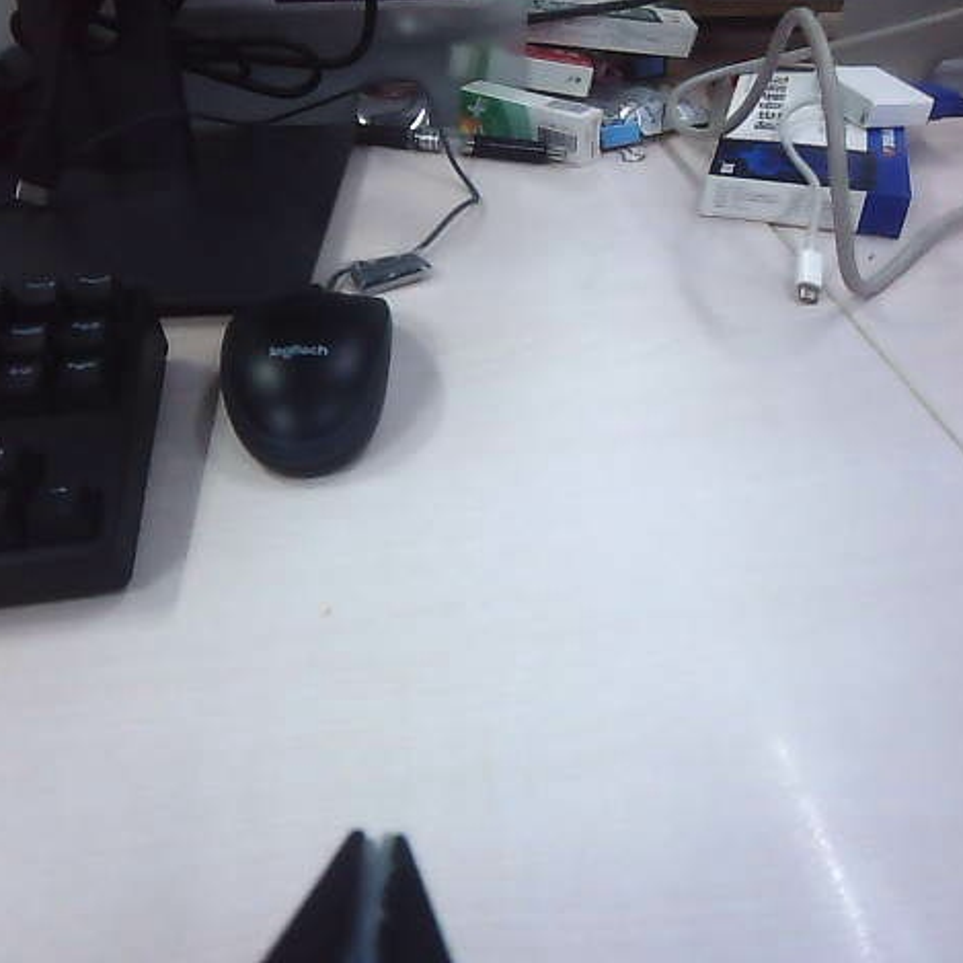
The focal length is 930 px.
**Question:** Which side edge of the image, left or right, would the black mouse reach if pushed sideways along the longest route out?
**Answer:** right

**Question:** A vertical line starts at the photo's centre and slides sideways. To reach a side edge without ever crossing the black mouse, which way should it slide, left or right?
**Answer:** right

